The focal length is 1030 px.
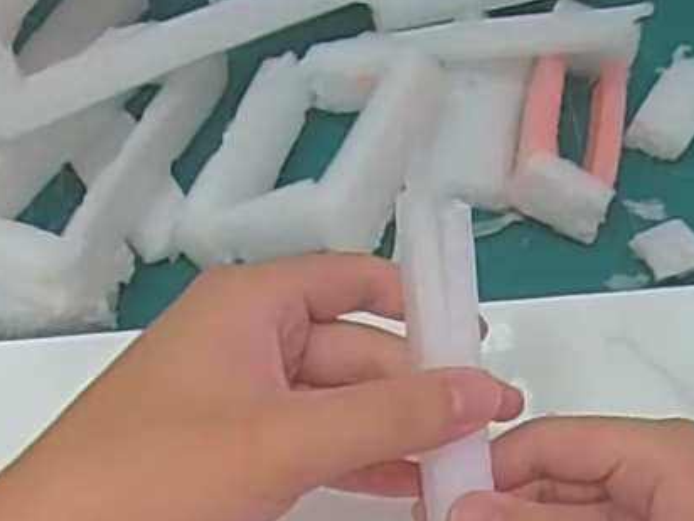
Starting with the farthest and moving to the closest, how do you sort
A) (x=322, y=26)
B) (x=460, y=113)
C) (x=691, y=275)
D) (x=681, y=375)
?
(x=322, y=26), (x=460, y=113), (x=691, y=275), (x=681, y=375)

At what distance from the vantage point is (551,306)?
43.4 centimetres

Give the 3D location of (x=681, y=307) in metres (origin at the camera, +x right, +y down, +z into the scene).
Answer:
(0.141, 0.020, 0.423)

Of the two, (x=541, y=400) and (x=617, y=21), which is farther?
(x=617, y=21)

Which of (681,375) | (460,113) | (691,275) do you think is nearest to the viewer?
(681,375)

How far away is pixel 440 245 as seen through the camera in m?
0.28

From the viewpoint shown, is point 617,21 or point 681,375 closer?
point 681,375

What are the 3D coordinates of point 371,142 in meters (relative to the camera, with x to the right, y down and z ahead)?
(0.011, -0.051, 0.450)

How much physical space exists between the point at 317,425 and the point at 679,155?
0.980 feet

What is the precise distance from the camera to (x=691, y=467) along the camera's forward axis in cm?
27.8

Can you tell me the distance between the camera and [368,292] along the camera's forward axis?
0.30 m

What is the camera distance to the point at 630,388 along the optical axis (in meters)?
0.41

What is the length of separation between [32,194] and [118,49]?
78 mm

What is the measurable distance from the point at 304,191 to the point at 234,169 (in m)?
0.07

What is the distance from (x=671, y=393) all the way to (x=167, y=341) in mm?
220

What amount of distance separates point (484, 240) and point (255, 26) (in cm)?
15.4

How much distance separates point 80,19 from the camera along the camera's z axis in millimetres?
582

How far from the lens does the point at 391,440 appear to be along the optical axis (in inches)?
10.19

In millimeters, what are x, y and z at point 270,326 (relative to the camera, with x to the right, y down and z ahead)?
(-20, 17, 276)

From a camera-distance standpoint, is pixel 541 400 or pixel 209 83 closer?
pixel 541 400

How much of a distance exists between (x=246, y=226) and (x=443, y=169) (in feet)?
0.32

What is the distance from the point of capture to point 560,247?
1.528ft

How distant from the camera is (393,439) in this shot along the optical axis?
259mm
